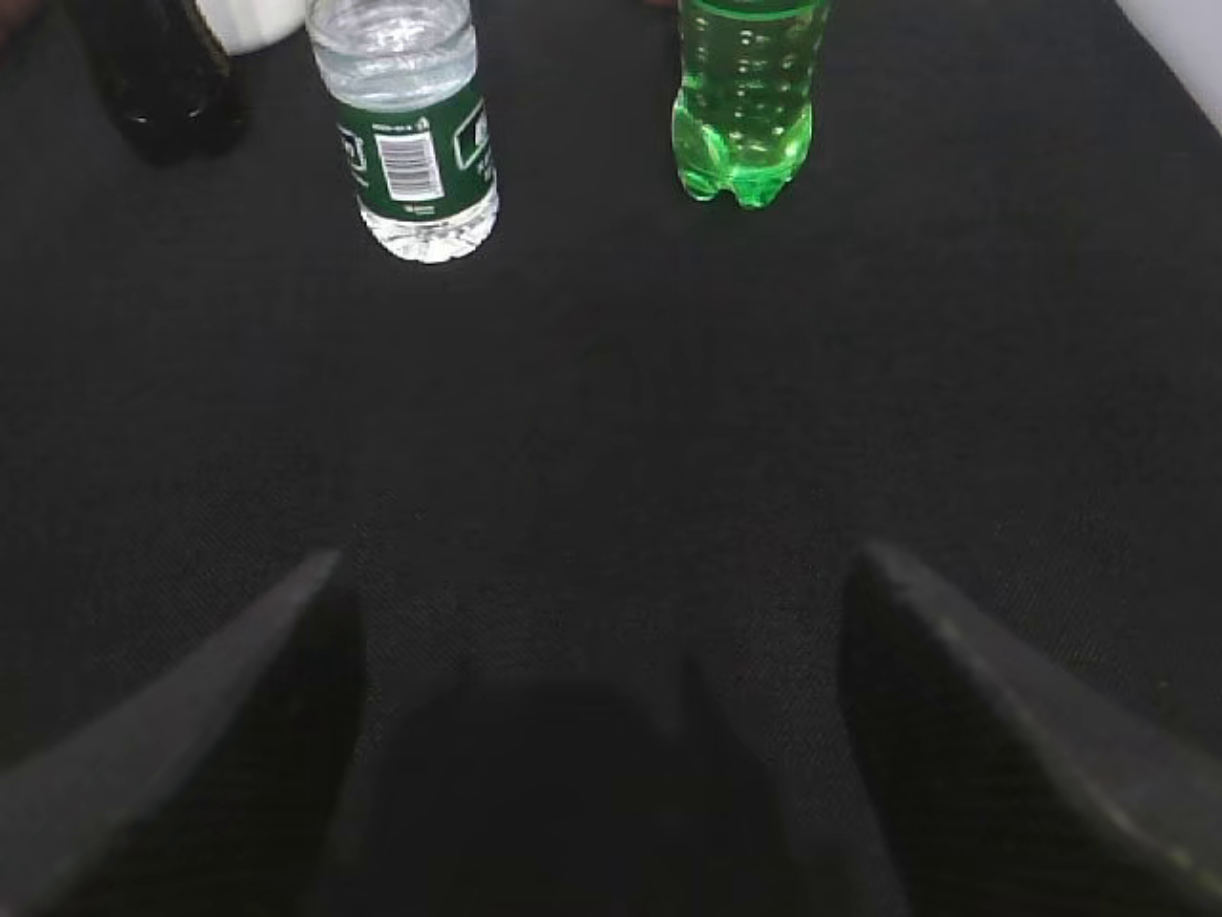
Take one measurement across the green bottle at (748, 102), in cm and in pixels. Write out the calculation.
Real span ≈ 5.5 cm
Edge pixels: (677, 98), (812, 106)
Apparent span = sqrt((812 - 677)^2 + (106 - 98)^2) = 135 px
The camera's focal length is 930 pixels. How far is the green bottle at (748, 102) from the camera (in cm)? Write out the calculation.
Depth = focal length * real span / apparent span = 930 * 5.5 / 135 = 37.9 cm
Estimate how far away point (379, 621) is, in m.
0.288
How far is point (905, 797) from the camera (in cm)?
10.2
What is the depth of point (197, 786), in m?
0.074
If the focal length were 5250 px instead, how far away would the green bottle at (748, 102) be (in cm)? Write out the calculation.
Depth = focal length * real span / apparent span = 5250 * 5.5 / 135 = 213.9 cm
